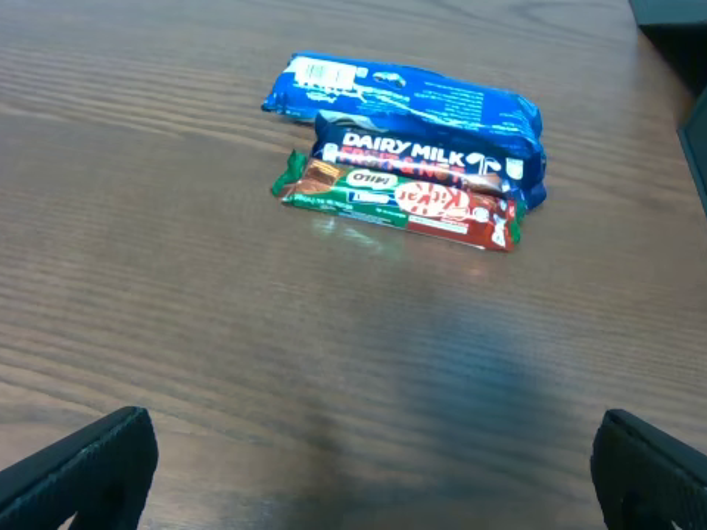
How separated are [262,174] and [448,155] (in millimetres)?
114

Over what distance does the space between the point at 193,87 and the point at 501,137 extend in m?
0.222

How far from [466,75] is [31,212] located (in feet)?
1.022

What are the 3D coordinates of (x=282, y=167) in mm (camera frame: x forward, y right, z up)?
(302, -45, 61)

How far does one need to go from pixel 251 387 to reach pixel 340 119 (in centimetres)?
16.9

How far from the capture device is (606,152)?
32.1 cm

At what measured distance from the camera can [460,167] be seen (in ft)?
0.908

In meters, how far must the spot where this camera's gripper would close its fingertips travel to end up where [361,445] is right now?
0.114

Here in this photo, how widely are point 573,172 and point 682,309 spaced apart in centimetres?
10.9

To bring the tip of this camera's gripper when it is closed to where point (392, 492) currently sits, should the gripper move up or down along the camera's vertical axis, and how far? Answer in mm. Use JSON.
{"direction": "down", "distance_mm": 57}

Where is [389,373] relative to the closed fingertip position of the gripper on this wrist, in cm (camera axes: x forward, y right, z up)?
(12.6, 1.4, -1.6)

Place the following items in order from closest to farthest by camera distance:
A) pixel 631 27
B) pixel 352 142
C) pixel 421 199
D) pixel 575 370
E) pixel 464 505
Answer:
pixel 464 505 → pixel 575 370 → pixel 421 199 → pixel 352 142 → pixel 631 27

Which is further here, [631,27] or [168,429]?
[631,27]

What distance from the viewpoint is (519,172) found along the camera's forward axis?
0.278 m

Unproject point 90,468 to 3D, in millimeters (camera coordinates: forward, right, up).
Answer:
(78, -42, -33)

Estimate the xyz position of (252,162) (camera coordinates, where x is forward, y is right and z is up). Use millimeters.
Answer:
(305, -63, 65)

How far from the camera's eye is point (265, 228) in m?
0.272

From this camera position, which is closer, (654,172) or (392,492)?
(392,492)

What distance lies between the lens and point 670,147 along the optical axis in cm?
32.7

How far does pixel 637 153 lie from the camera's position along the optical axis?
32.3 centimetres

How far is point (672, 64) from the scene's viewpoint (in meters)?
0.396

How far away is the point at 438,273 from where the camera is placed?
0.840 ft

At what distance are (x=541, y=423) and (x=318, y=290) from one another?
122 millimetres

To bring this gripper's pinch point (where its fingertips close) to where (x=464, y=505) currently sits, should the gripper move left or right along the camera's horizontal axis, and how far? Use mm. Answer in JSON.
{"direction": "right", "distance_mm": 42}

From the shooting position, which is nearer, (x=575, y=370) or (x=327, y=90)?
(x=575, y=370)

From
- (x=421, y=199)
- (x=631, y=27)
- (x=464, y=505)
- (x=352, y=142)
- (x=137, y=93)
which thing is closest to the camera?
(x=464, y=505)

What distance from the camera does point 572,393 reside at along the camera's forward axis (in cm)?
21.7
